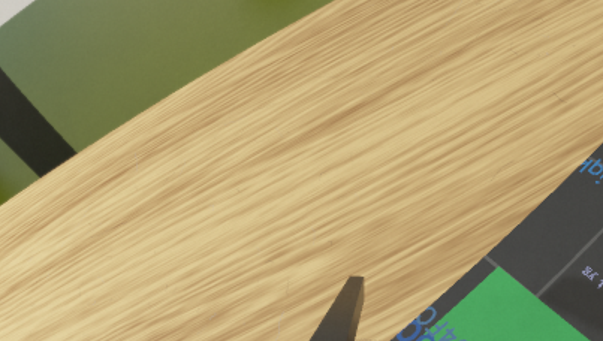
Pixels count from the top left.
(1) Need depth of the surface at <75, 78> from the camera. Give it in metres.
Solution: 2.712 metres from the camera.
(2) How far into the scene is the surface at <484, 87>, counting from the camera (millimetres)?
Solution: It's roughly 247 millimetres from the lens.
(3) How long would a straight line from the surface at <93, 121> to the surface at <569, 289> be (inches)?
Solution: Roughly 91.5 inches.
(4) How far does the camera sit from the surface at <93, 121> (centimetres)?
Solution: Somewhere near 229.6 centimetres.
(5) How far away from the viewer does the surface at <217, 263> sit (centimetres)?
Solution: Approximately 25.6 centimetres.
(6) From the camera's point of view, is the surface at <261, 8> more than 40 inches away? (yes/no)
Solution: yes
